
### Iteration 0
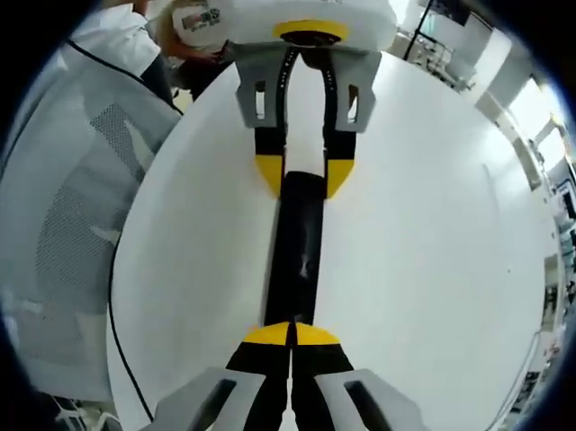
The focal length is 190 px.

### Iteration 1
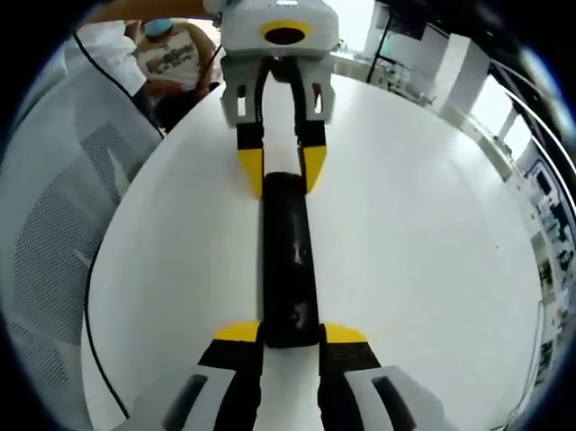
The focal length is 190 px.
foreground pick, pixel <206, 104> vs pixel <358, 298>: pixel <358, 298>
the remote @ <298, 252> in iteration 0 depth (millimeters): 144
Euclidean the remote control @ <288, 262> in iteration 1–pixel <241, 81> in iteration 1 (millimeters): 145
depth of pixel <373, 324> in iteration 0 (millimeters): 145
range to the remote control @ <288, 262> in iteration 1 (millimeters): 128
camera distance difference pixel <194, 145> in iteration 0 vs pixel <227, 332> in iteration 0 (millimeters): 55
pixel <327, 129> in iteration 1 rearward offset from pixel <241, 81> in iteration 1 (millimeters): 152
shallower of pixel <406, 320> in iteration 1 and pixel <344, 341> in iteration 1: pixel <344, 341> in iteration 1
